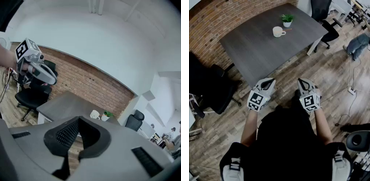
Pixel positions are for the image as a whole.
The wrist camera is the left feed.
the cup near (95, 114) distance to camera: 65 cm
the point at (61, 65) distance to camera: 99 cm
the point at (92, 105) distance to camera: 111 cm
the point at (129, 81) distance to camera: 102 cm
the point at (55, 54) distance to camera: 92 cm
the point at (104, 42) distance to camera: 84 cm
